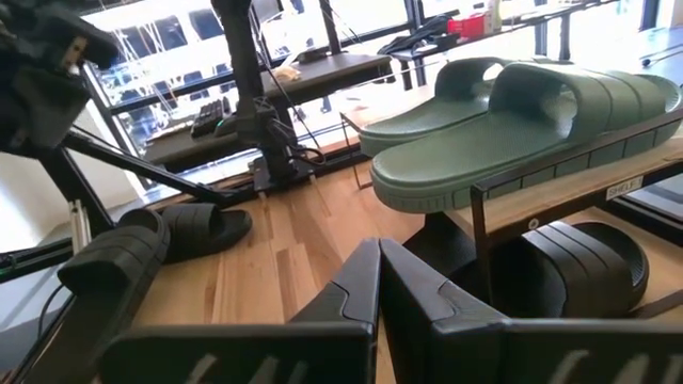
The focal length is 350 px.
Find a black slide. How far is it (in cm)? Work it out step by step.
Position in the image: (209, 228)
Endpoints: (205, 203), (210, 253)
Span in the image = sqrt((210 - 205)**2 + (253 - 203)**2) = 50 px
Physical span ~ 8.6 cm
Depth = focal length * physical span / span in the image = 350 * 8.6 / 50 = 60.2 cm
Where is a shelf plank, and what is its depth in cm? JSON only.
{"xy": [527, 202], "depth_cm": 23.0}
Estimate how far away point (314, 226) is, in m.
0.55
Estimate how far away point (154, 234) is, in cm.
48.7
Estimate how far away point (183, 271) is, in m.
0.53
